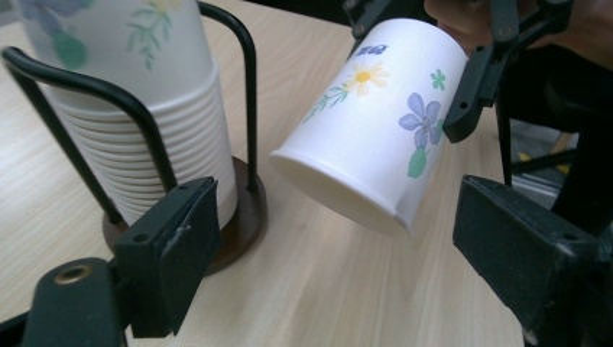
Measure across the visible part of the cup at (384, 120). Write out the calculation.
Actual span ~ 5.4 cm
Edges: (318, 98), (443, 141)
Span in pixels = sqrt((443 - 318)**2 + (141 - 98)**2) = 132 px
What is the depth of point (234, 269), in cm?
19.7
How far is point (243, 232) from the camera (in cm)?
20.4
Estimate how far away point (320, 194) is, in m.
0.137
